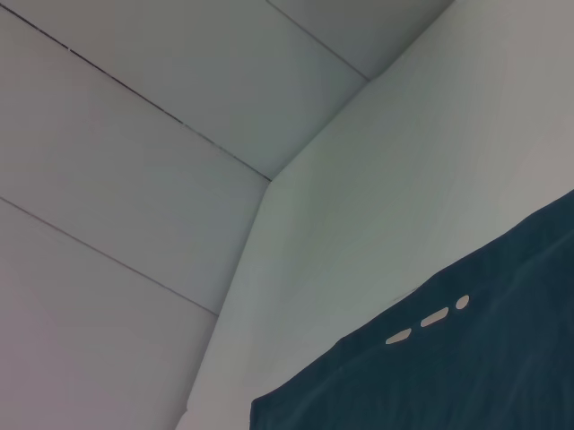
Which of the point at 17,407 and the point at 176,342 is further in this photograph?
the point at 176,342

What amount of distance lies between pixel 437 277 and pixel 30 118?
892 millimetres

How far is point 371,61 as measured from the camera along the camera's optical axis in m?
1.021

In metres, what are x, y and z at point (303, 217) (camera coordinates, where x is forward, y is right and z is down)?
(0.963, 0.019, 0.001)

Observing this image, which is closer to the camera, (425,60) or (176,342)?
(425,60)

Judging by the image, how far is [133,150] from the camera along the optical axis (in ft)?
3.804

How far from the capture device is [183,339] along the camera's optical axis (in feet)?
3.414

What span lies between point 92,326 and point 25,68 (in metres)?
0.550

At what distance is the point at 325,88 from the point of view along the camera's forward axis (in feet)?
3.557

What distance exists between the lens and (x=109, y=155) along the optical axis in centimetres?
112.6

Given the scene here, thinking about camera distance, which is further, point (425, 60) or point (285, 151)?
point (285, 151)

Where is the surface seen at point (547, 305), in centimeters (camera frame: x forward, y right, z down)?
(38.2, 17.8, 6.2)

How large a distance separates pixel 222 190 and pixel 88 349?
17.82 inches

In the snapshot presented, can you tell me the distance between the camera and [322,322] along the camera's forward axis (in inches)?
26.39

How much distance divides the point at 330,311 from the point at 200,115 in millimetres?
679

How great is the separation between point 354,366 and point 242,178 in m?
0.786

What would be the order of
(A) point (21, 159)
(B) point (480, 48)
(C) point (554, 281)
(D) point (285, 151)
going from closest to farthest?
(C) point (554, 281), (B) point (480, 48), (A) point (21, 159), (D) point (285, 151)

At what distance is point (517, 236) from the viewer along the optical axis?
450 millimetres

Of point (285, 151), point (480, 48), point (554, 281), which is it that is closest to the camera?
point (554, 281)

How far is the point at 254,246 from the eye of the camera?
1148mm

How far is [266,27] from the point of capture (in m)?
1.012

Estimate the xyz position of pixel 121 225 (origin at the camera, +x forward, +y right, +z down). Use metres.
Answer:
(1.075, -0.337, 0.017)

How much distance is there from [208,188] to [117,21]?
0.384 metres
